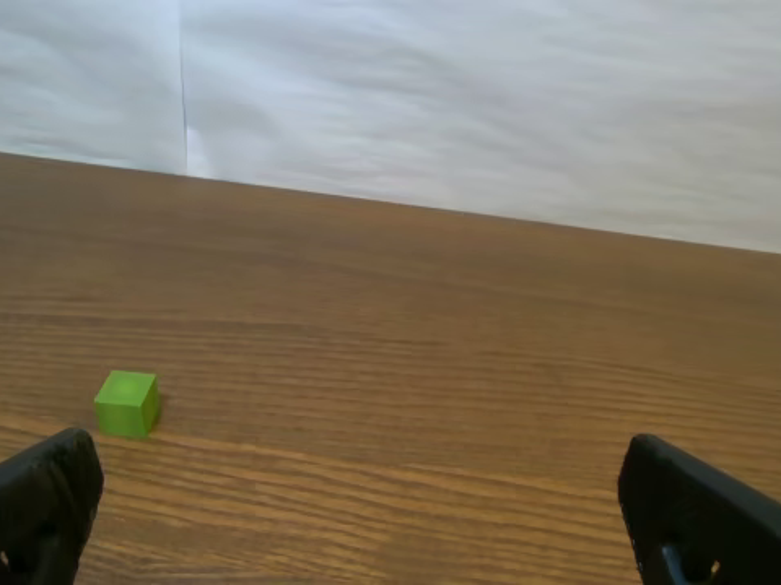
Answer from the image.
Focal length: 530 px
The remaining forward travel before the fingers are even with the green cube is 16 cm.
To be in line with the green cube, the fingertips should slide 13 cm left.
